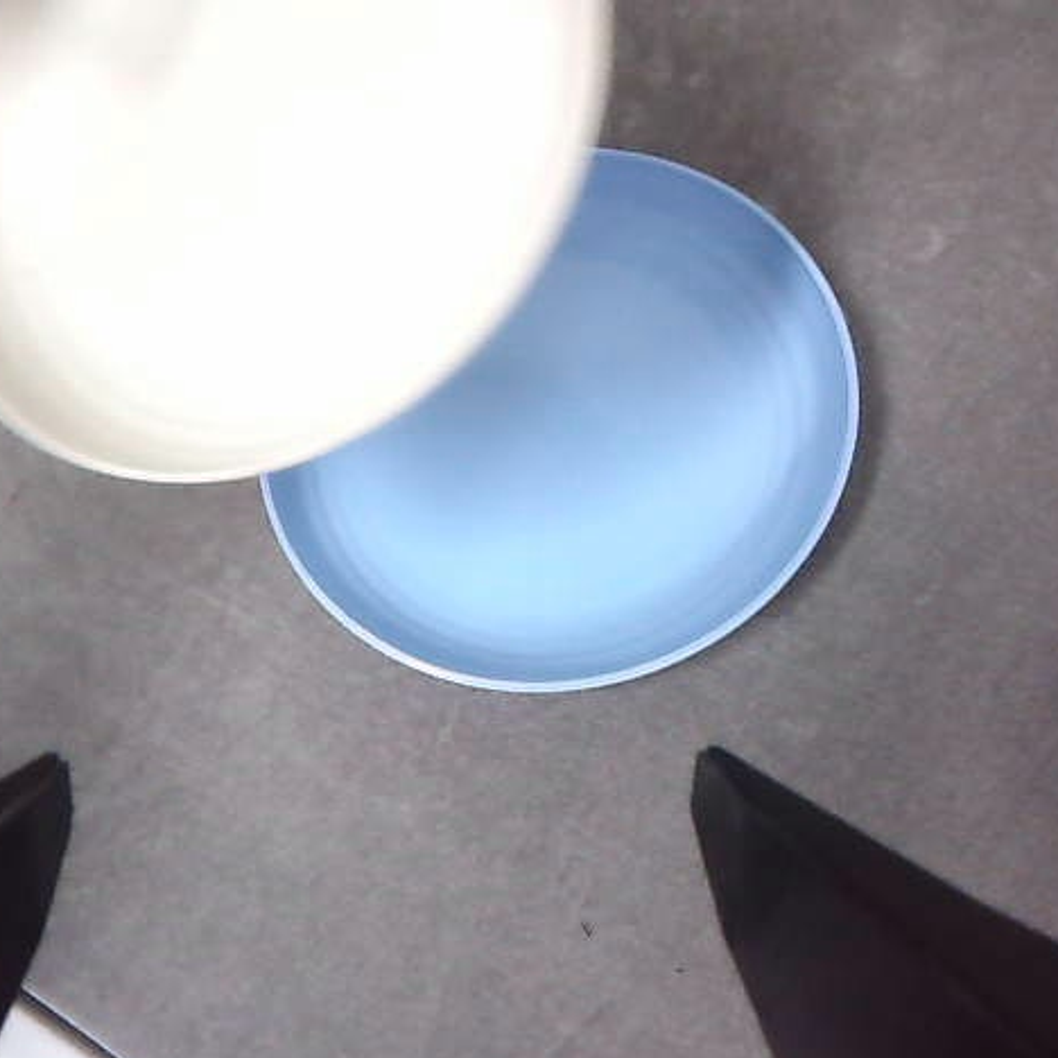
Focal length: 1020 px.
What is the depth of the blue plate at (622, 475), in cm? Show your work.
Real span ≈ 18.9 cm
Opposite edges: (397, 656), (805, 256)
Span in the image = √((805 - 397)² + (656 - 256)²) = 571 px
Depth = focal length × real span / span in the image = 1020 × 18.9 / 571 = 33.8 cm
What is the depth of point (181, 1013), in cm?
33.1
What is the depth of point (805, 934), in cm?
9.6
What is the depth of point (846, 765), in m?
0.308
